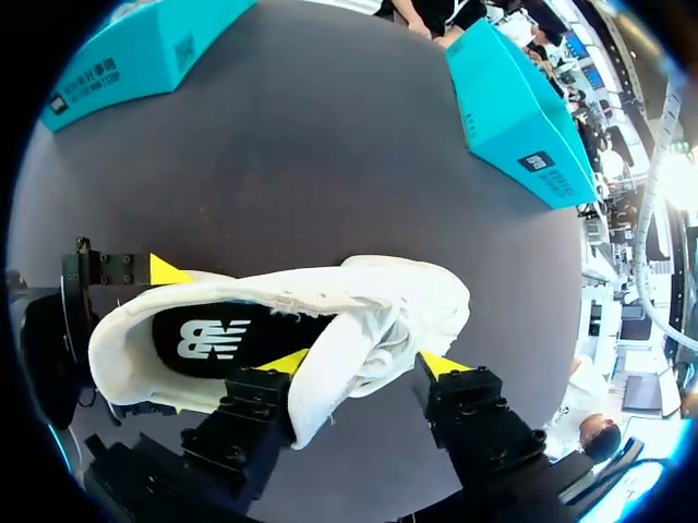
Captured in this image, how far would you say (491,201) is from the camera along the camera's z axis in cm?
30.3

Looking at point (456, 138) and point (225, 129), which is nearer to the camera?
point (225, 129)

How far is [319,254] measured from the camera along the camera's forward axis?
201 mm

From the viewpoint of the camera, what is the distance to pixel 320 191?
0.666 feet

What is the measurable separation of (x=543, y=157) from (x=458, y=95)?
17.9cm

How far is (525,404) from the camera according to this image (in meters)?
0.354

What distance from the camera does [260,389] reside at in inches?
2.75

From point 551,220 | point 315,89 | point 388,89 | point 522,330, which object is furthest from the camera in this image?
point 551,220

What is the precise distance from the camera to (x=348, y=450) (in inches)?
7.92

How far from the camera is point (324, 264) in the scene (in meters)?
0.203

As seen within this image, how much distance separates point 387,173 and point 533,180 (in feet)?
1.022

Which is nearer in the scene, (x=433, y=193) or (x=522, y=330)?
(x=433, y=193)

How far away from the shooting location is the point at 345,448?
0.200 metres

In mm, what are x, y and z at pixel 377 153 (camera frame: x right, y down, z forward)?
(14, -126, 229)

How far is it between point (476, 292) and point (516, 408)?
31.9 cm

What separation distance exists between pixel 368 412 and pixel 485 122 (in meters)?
0.406

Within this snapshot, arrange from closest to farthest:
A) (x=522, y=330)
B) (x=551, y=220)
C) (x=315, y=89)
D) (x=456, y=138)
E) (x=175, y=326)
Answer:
(x=175, y=326)
(x=315, y=89)
(x=456, y=138)
(x=522, y=330)
(x=551, y=220)

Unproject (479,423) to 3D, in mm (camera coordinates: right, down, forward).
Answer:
(38, 52, 57)

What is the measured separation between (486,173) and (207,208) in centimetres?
37.3

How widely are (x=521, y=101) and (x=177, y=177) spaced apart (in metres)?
0.397

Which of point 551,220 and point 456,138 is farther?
point 551,220

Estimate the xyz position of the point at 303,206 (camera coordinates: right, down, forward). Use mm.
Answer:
(-55, -56, 197)

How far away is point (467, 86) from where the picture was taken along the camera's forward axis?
0.879 feet
